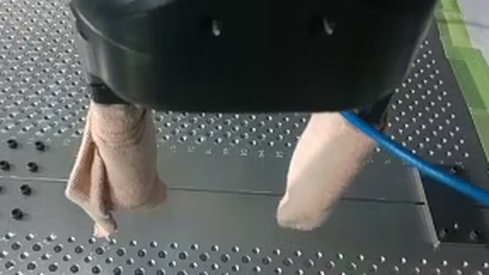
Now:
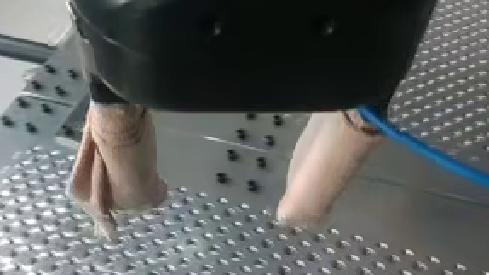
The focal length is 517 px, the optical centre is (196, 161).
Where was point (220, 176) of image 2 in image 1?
out of view
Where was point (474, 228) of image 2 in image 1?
[207, 211]
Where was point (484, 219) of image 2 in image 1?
[215, 202]
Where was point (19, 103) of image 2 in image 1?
out of view
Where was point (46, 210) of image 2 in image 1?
out of view
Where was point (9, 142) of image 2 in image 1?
out of view
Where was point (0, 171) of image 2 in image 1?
out of view
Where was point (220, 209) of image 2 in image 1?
out of view
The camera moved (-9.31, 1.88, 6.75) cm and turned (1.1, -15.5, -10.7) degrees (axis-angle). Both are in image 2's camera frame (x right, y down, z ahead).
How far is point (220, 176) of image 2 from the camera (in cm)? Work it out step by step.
Same point in image 1: out of view, so can't triangulate
Depth by eye ≈ 48.8 cm
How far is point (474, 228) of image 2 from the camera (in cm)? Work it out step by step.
Same point in image 1: (207, 211)
Lens distortion: small
Corrected for the turn = (207, 211) rotated by (-1.1, 15.5, 10.7) degrees = (340, 238)
Disparity in x = 340 − 474 = -134 px
Pixels from centre = 340 − 196 = 144 px
Depth = (focal length × move right − pixels from centre × move ahead) ÷ disparity = (517 × (-9.31) − 144 × 6.75) ÷ (-134) = (-4813.27 − 972) ÷ (-134) = -5785.27 ÷ (-134) = 43.2 cm
